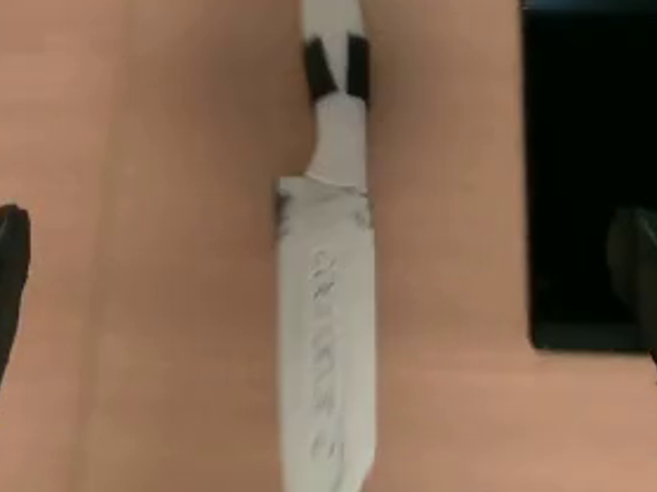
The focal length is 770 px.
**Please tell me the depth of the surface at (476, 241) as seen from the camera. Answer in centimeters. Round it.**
roughly 36 cm

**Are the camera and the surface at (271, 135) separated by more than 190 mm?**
yep

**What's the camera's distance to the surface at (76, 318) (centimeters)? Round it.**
roughly 35 cm

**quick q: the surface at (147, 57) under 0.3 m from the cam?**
nope

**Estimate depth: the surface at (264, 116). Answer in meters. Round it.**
roughly 0.38 m

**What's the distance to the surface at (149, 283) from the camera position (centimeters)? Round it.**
roughly 35 cm

